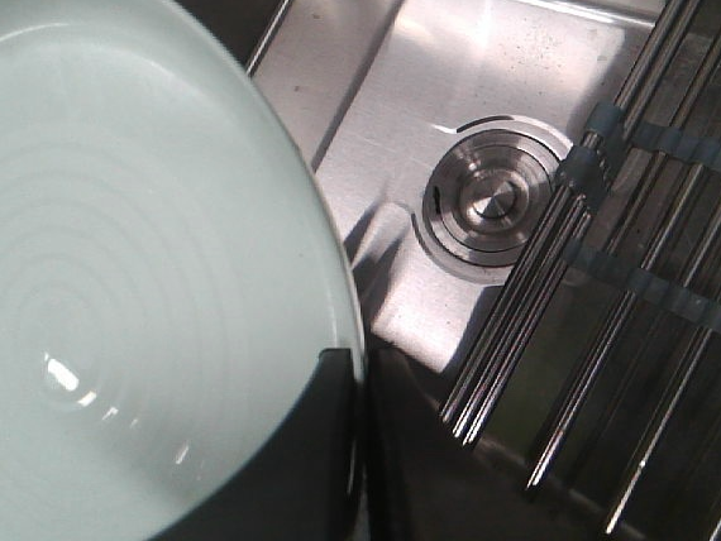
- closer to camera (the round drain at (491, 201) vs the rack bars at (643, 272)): the rack bars
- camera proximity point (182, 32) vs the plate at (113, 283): point (182, 32)
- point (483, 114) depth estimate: 471 mm
